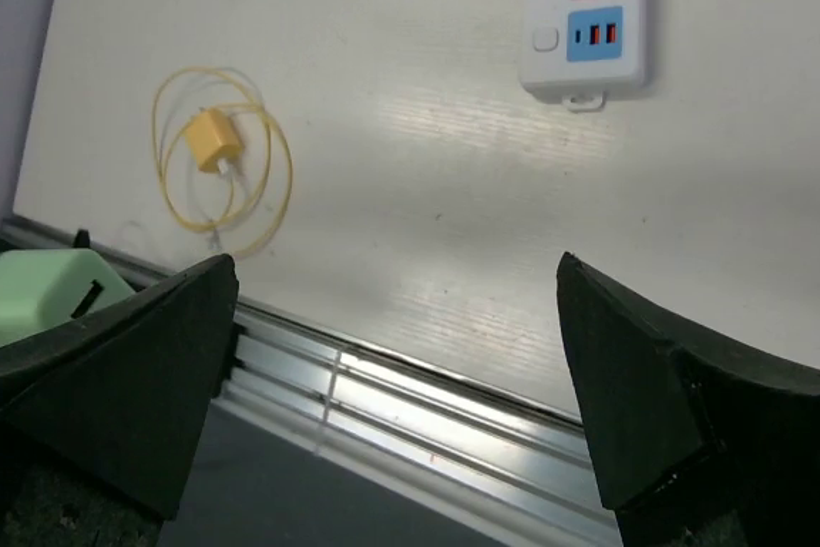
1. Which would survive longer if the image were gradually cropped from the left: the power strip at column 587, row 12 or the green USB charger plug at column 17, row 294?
The power strip
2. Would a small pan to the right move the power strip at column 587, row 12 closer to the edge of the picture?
No
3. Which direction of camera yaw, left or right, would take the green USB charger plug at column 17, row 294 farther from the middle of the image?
Right
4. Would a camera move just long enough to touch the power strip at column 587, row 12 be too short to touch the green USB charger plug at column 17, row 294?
No
